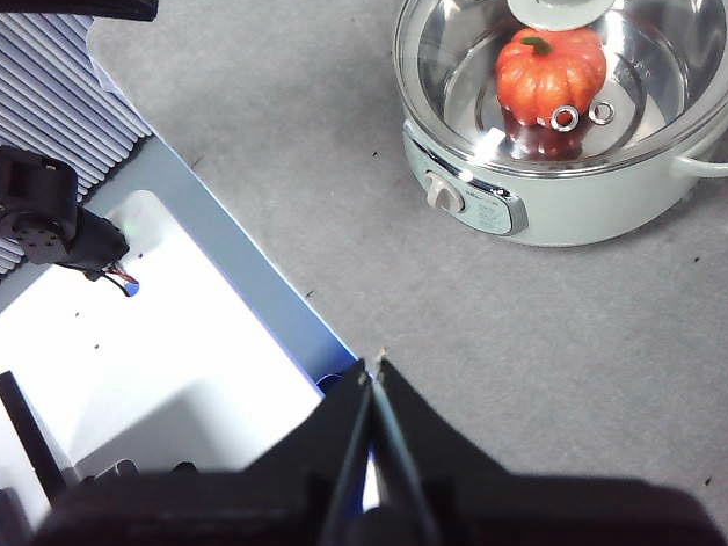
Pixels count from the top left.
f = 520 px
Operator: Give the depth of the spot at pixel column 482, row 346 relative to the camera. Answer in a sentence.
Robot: The spot at pixel column 482, row 346 has a depth from the camera of 43.5 cm.
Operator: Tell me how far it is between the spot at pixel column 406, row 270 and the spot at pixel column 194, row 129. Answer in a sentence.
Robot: The distance separating the spot at pixel column 406, row 270 and the spot at pixel column 194, row 129 is roughly 31.4 cm.
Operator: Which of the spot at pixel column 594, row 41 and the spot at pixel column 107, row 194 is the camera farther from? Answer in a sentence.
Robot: Out of the spot at pixel column 594, row 41 and the spot at pixel column 107, row 194, the one further from the camera is the spot at pixel column 107, row 194.
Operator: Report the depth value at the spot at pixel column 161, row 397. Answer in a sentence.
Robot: The spot at pixel column 161, row 397 is at a depth of 49.8 cm.
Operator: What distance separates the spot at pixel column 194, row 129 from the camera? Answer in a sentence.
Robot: The camera sees the spot at pixel column 194, row 129 at a depth of 60.8 cm.
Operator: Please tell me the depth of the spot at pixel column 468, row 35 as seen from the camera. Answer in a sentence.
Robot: The depth at the spot at pixel column 468, row 35 is 45.8 cm.
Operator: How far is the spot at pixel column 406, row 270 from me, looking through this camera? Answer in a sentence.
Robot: The spot at pixel column 406, row 270 lies at roughly 47.7 cm from the camera.
